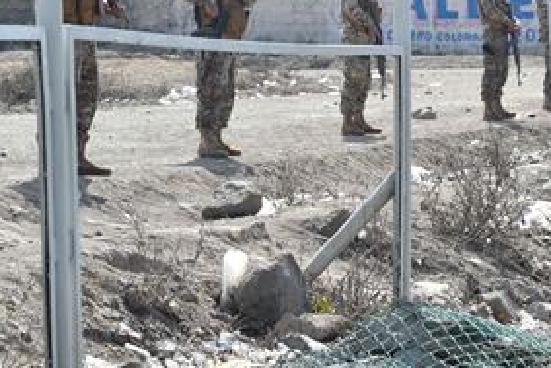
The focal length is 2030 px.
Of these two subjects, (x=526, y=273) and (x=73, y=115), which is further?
(x=526, y=273)

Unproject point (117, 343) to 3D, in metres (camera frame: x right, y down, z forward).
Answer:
(-0.56, 0.57, 7.29)

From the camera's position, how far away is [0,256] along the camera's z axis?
811 centimetres

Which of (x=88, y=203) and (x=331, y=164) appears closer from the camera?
(x=88, y=203)

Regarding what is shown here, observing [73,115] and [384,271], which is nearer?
[73,115]

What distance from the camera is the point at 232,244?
9.04 meters

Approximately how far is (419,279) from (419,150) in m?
5.80

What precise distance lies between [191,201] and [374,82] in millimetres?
7142

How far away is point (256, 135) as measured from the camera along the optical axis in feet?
46.7

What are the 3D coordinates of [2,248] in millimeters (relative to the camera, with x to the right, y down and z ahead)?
(-1147, 271, 8615)

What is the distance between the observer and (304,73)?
32.5 meters

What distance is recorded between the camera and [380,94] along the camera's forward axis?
52.3ft

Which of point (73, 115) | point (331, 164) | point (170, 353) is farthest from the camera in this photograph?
point (331, 164)

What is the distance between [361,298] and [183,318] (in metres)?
0.91

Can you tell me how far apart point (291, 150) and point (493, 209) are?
260 cm

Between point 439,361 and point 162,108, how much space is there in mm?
10738

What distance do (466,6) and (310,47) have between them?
4383 centimetres

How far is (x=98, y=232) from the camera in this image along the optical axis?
8980mm

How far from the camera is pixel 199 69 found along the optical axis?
11636 mm

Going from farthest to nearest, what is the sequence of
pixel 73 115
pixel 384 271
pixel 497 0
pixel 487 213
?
1. pixel 497 0
2. pixel 487 213
3. pixel 384 271
4. pixel 73 115

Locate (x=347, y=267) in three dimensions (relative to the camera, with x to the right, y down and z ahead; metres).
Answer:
(0.32, 0.37, 8.89)

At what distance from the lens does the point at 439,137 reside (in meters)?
16.6

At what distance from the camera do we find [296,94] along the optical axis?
83.1ft
